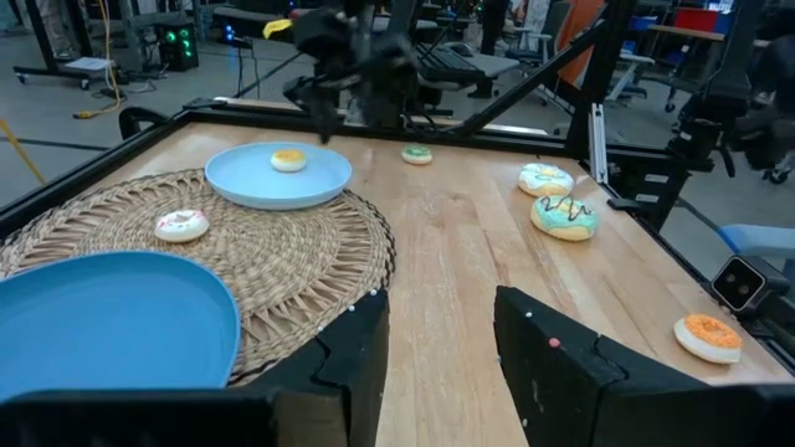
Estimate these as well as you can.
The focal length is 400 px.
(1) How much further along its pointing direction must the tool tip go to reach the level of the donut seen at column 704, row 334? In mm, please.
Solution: 194 millimeters
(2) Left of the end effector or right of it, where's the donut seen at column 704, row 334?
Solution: Right
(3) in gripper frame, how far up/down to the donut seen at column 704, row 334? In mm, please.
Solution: 147 millimeters down
